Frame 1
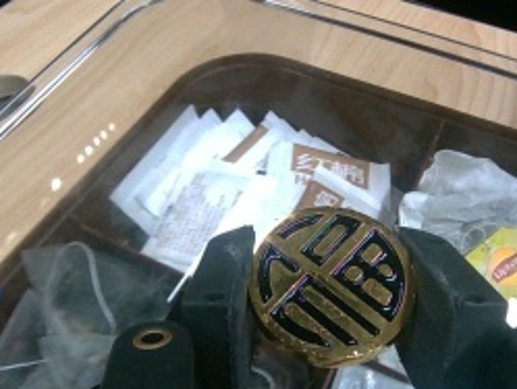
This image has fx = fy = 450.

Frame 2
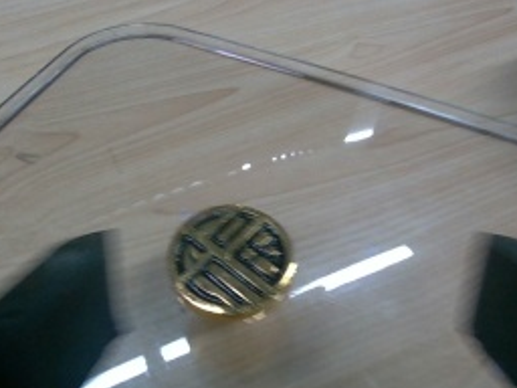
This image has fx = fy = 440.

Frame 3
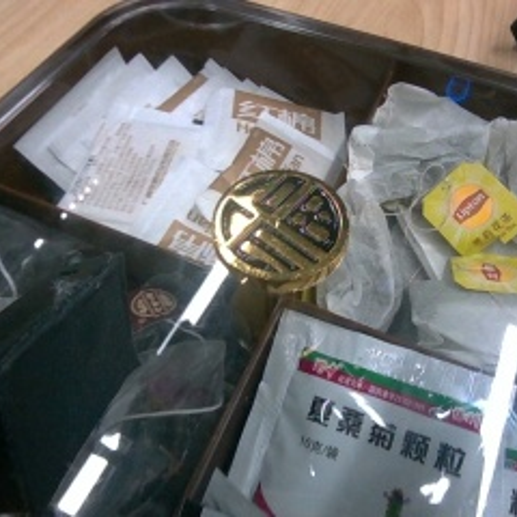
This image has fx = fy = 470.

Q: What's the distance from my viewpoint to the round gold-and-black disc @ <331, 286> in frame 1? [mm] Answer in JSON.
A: {"estimate_mm": 90}
